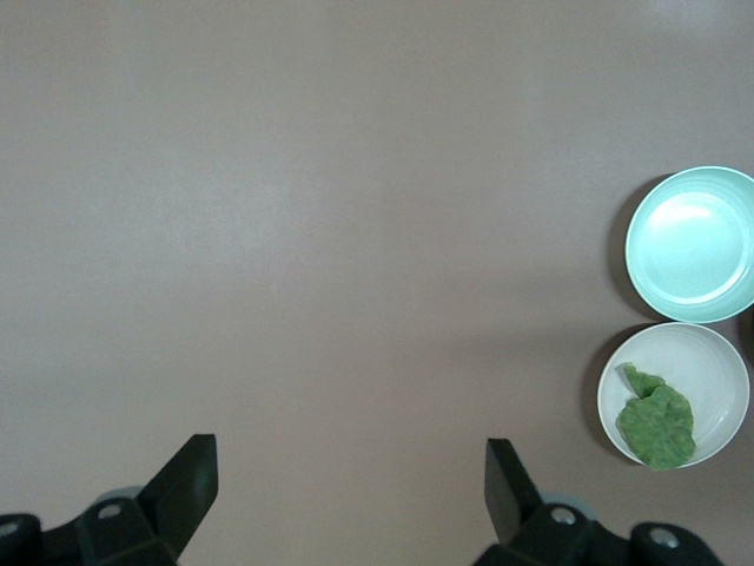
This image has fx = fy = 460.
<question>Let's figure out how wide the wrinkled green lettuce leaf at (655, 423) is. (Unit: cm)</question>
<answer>Approx. 9.7 cm.</answer>
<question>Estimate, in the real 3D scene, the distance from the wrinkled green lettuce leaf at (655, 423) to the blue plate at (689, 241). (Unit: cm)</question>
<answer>Approx. 24.4 cm.</answer>
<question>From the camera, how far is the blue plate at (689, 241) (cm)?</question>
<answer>Approx. 58.8 cm.</answer>
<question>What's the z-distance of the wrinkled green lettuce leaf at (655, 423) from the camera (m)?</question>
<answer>Approx. 0.598 m.</answer>
